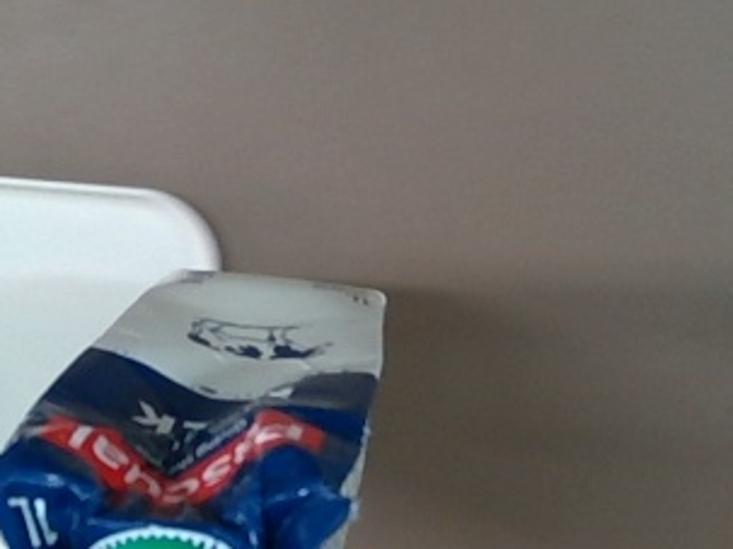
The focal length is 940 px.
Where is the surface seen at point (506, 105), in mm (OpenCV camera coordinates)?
(57, -70, 407)

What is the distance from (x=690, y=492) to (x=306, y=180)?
0.737ft

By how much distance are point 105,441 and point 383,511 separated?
0.296 m

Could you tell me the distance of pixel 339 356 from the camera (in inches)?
8.64

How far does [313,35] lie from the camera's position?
39.7 centimetres

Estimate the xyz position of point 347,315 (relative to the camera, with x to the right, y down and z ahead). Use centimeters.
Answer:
(-0.6, 1.2, 26.8)

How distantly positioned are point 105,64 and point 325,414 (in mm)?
272

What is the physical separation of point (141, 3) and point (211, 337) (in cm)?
21.6

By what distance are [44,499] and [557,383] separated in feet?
1.054

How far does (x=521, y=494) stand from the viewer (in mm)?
438

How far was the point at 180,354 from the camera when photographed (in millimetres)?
209

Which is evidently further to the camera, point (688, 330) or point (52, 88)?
point (688, 330)

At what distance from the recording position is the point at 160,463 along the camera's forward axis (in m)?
0.156

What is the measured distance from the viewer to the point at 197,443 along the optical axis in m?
0.161

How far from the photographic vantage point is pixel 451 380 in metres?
0.427

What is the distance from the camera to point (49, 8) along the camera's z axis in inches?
15.25

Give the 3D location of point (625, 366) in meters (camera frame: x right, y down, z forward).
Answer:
(0.112, 0.041, 0.430)

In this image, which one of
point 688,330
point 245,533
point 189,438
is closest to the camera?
point 245,533

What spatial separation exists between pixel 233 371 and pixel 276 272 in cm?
21.3

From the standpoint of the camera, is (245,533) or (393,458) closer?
(245,533)

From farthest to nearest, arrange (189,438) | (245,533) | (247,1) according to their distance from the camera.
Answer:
(247,1), (189,438), (245,533)

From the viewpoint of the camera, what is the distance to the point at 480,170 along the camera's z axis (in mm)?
411

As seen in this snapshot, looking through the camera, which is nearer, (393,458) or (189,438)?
(189,438)
